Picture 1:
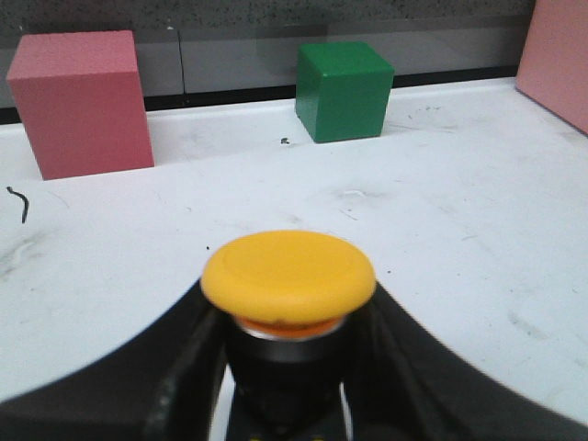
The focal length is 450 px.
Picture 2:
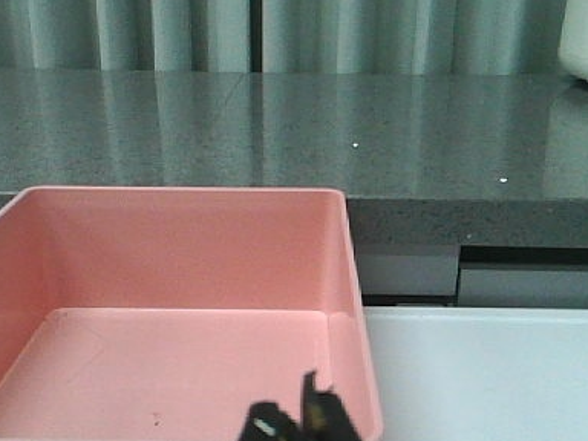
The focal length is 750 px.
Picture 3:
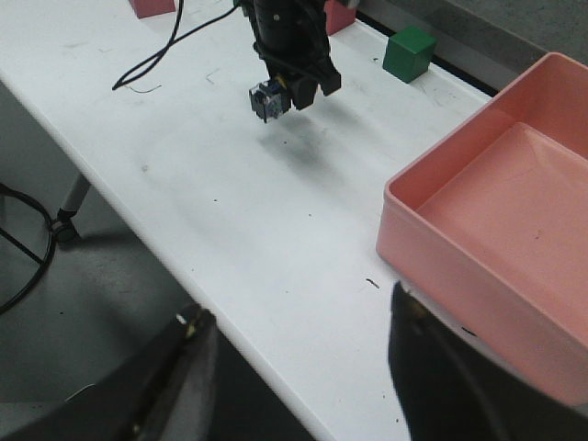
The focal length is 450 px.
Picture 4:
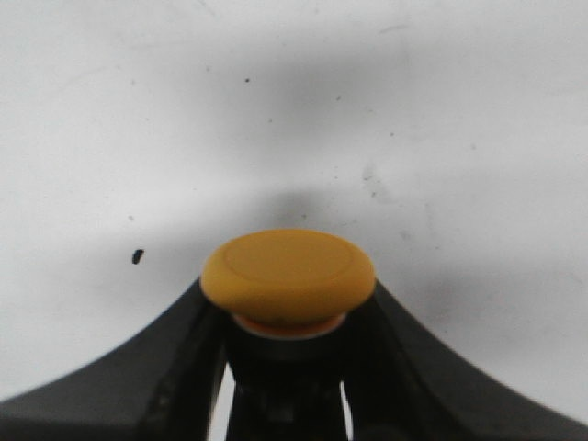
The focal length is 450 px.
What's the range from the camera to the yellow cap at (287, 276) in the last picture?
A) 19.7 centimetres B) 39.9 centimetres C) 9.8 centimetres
C

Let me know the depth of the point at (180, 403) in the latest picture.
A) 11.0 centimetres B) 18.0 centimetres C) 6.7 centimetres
C

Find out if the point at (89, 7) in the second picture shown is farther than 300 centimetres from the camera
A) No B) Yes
A

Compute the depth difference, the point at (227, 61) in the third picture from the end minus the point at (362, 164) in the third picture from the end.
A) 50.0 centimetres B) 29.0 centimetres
A

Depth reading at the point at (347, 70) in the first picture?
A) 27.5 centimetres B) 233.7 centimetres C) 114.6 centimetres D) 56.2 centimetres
A

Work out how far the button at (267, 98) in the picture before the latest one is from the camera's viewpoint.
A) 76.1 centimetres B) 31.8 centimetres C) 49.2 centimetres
C

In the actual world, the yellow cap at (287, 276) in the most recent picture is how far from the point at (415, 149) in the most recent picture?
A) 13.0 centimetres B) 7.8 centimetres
B

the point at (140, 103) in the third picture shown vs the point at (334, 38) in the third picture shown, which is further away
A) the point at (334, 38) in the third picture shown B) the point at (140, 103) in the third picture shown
A

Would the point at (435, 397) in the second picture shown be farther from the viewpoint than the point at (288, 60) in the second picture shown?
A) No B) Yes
A

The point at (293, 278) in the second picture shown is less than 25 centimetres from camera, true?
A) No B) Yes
A

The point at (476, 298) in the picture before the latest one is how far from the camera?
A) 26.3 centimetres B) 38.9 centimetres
B

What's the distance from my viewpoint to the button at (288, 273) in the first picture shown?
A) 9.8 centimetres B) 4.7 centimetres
A

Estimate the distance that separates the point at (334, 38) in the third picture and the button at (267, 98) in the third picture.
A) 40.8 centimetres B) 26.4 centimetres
B

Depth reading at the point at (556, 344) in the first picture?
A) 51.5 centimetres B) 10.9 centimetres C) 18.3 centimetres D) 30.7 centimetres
C

